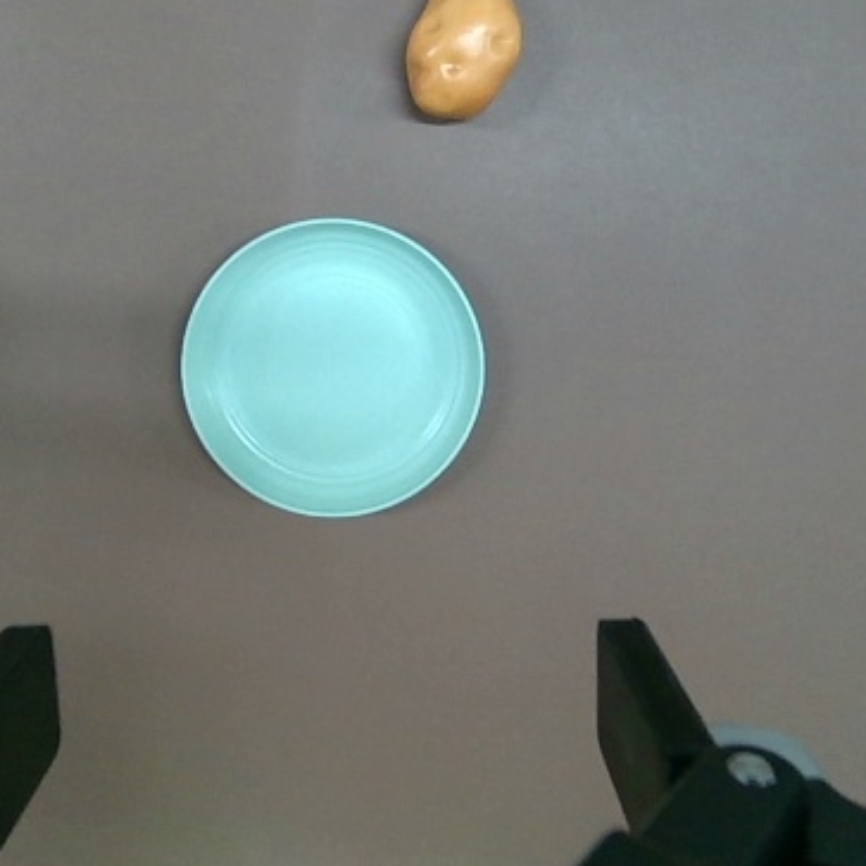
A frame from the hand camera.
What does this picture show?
A round turquoise plate and a potato lie on a plain grey-brown surface, with black gripper fingers at the lower edges and part of a pale object behind the right one.
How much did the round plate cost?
The photo can't show what the plate cost.
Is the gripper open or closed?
The gripper is open, with its fingers wide apart.
Looking down from my wrist, is the potato at [460, 46] off to my left?
no
